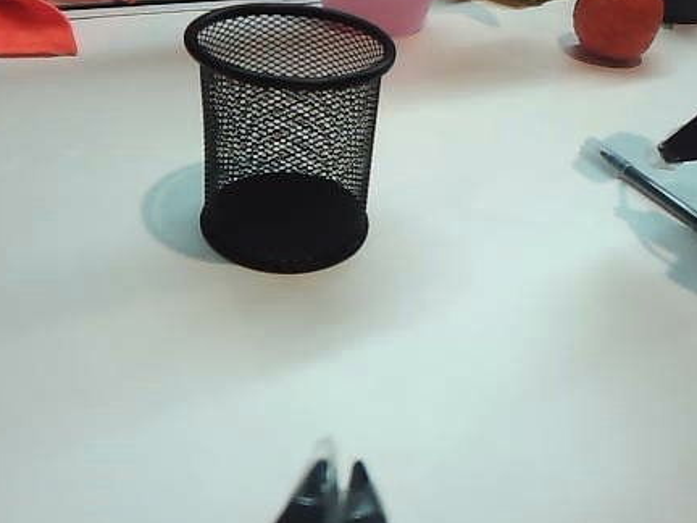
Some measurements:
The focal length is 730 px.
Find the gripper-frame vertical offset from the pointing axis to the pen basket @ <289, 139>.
The TCP, moving up or down in gripper coordinates to center on the pen basket @ <289, 139>, needs to go 1.9 inches down.
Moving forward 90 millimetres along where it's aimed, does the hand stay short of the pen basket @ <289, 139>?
Yes
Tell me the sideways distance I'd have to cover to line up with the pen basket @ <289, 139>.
1.7 inches to the left to line up with the pen basket @ <289, 139>.
